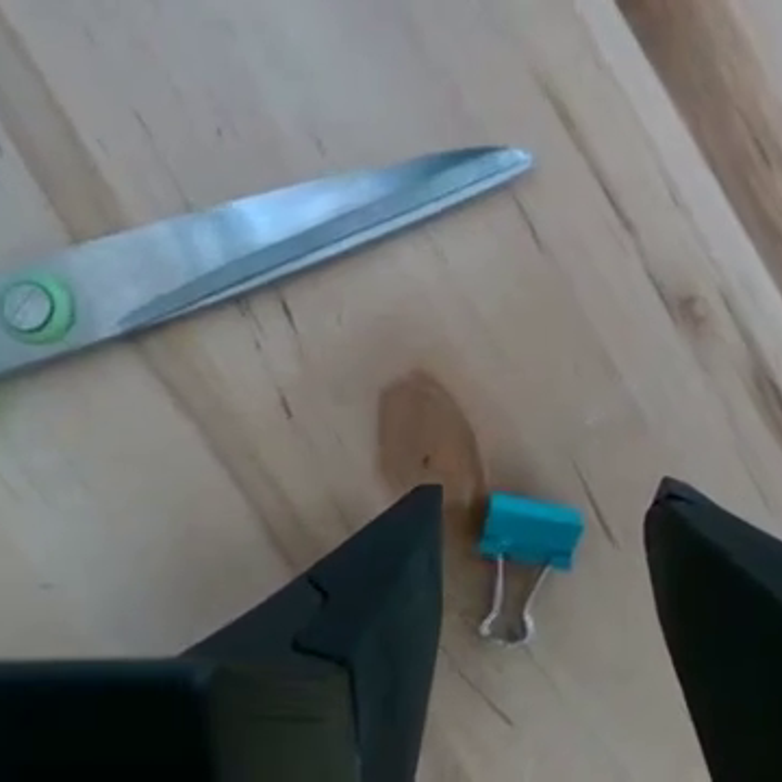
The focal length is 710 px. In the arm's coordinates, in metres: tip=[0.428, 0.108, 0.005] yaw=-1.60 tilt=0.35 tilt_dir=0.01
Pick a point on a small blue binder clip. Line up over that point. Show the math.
Small blue binder clip: pixel (528, 533)
Spot straight below the gripper: (555, 507)
Error right in the image ≈ -0.005 m
Error up in the image ≈ -0.004 m
Image right, in the arm's axes = (cos(yaw), sin(yaw)) = (cos(-1.60), sin(-1.60)) = (-0.029, -1.000)
Image up, in the arm's axes = (-sin(yaw), cos(yaw)) = (1.000, -0.029)
Move = error right × image right + error up × image up = -0.005 × (-0.029, -1.000) + (-0.004) × (1.000, -0.029) = (-0.004, 0.005) m
Target = tip + move = (0.428, 0.108) + (-0.004, 0.005) = (0.424, 0.113) m
Distance to move = √((-0.004)² + 0.005²) = 0.006 m
Lined up before the move (within 0.02 m)? 0.006 < 0.02, so yes
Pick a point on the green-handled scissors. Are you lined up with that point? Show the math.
Green-handled scissors: pixel (64, 326)
Spot straight below the gripper: (555, 507)
Error right in the image ≈ -0.077 m
Error up in the image ≈ 0.028 m
Image right, in the arm's axes = (cos(yaw), sin(yaw)) = (cos(-1.60), sin(-1.60)) = (-0.029, -1.000)
Image up, in the arm's axes = (-sin(yaw), cos(yaw)) = (1.000, -0.029)
Move = error right × image right + error up × image up = -0.077 × (-0.029, -1.000) + 0.028 × (1.000, -0.029) = (0.030, 0.076) m
Target = tip + move = (0.428, 0.108) + (0.030, 0.076) = (0.458, 0.184) m
Distance to move = √(0.030² + 0.076²) = 0.082 m
Lined up (within 0.02 m)? 0.082 ≥ 0.02, so no
